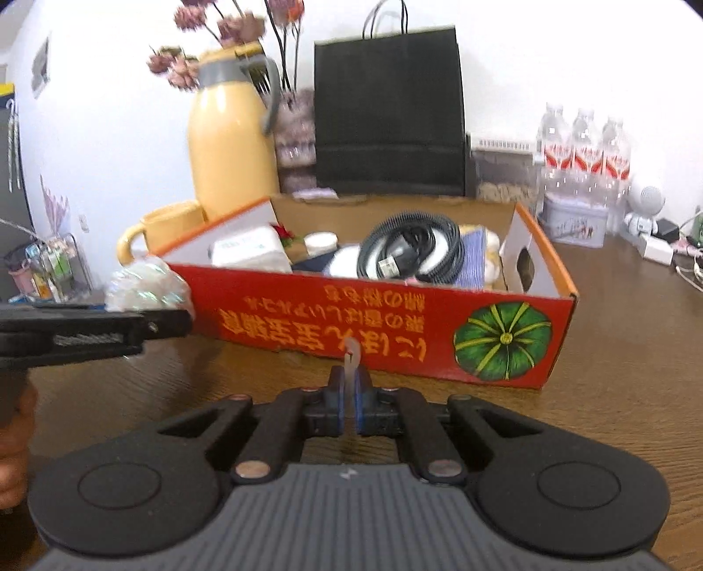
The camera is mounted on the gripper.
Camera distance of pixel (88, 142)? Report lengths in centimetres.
I'd say 91.3 cm.

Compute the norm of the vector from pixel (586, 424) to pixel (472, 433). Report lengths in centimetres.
14.9 cm

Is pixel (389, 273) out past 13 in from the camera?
No

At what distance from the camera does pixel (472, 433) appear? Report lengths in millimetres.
Depth: 69 mm.

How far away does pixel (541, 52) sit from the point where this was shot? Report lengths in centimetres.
Pixel (541, 52) sits about 38.9 cm away.

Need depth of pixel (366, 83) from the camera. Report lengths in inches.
I'd say 17.8 in.

